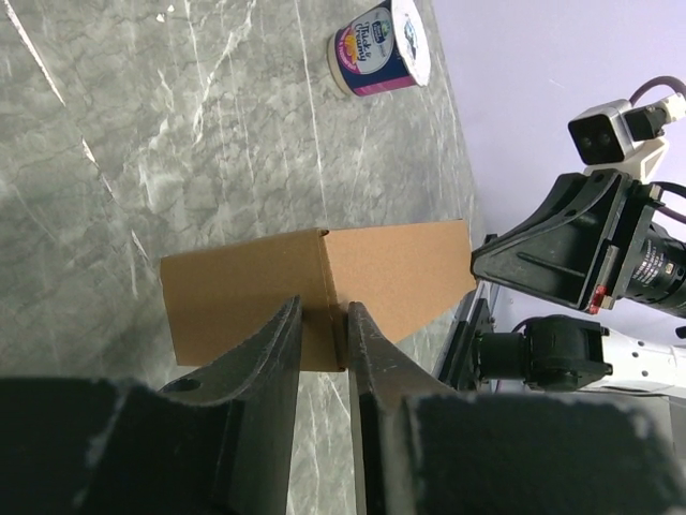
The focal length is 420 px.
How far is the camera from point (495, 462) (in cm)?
3.0

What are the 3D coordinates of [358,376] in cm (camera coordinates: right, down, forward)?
(0.3, 2.3, 8.4)

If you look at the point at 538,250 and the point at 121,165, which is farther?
the point at 538,250

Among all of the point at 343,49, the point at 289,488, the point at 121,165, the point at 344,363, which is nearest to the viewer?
the point at 344,363

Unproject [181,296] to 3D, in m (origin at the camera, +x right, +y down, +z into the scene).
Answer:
(-0.071, 0.016, 0.187)

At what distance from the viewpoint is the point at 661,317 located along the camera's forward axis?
0.72 meters

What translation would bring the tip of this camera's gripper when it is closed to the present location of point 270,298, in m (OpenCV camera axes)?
(-0.021, -0.003, 0.011)

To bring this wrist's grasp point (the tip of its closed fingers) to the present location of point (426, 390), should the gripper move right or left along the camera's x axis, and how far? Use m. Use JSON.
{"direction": "right", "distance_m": 0.021}

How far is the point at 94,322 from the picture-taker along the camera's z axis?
0.17 meters

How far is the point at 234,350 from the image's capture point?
9.7 centimetres

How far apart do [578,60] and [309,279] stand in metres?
0.64

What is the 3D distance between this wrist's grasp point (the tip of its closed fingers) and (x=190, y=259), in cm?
7.1

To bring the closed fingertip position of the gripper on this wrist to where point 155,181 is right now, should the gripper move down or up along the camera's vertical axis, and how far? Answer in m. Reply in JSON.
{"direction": "up", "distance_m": 0.054}

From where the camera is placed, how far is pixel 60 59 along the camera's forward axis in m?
0.17

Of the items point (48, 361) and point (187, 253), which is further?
point (187, 253)

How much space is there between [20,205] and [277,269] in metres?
0.09

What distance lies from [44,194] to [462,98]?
65.4cm

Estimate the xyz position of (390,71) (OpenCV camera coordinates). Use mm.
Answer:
(37, -143, 317)

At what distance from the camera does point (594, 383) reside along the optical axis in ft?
1.57

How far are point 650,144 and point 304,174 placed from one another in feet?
0.84

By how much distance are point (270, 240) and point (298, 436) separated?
15.6cm

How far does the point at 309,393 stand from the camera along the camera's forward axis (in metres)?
0.27

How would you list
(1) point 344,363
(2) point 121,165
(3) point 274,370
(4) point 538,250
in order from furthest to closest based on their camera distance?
(4) point 538,250
(2) point 121,165
(1) point 344,363
(3) point 274,370

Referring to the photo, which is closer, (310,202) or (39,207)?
(39,207)

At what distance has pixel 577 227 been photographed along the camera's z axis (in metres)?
0.29

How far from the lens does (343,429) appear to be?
303 millimetres
